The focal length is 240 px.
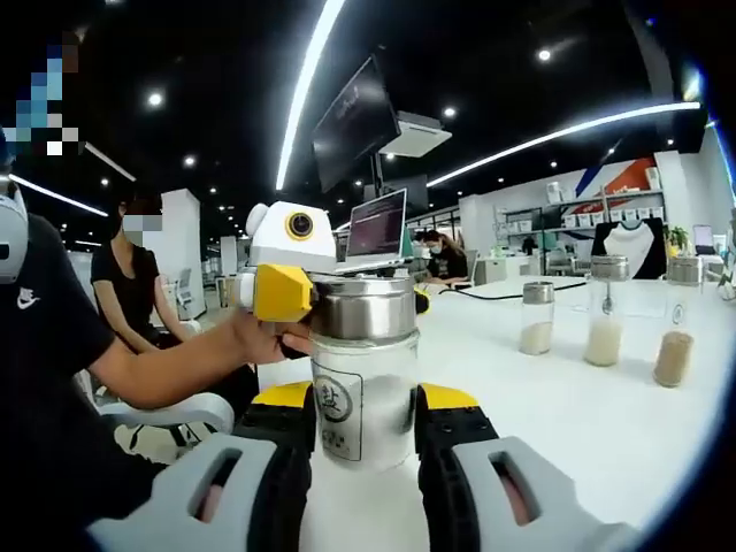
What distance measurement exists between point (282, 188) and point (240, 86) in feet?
10.080

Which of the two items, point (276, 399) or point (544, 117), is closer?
point (276, 399)

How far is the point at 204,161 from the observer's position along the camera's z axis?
3.194m

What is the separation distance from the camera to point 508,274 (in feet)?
9.831

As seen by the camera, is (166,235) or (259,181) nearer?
(166,235)

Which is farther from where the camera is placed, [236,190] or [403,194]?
[236,190]

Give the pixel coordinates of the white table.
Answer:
(597, 414)

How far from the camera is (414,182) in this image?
1979 mm

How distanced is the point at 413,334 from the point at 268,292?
0.060 metres

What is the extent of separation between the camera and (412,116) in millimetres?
2570

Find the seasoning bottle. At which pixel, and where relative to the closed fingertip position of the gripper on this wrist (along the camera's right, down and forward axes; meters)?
[365,381], offset (-0.012, -0.016, -0.043)

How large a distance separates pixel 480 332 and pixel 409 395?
0.326 meters

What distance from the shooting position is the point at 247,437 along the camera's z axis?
59 mm

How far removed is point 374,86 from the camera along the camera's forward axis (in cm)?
60.9

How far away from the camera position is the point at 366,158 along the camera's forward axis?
2.567 feet

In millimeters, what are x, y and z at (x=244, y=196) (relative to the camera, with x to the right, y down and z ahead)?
(-2870, -1885, 5012)

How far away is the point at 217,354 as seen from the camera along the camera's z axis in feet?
0.705

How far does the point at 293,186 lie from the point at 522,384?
5572mm

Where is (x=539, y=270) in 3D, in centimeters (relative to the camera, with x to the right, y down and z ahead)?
(302.1, -8.9, 345.2)
